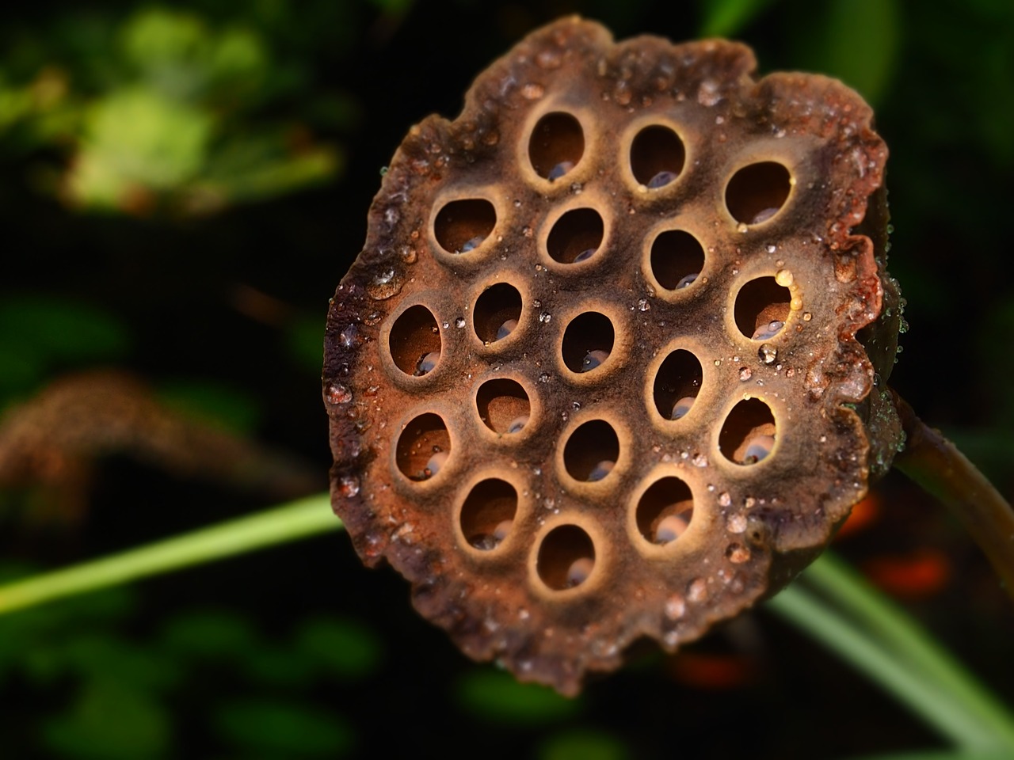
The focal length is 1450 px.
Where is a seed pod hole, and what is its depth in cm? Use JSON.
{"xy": [489, 513], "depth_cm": 20.9}
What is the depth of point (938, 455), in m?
0.203
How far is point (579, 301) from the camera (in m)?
0.208
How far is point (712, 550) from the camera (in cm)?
20.0
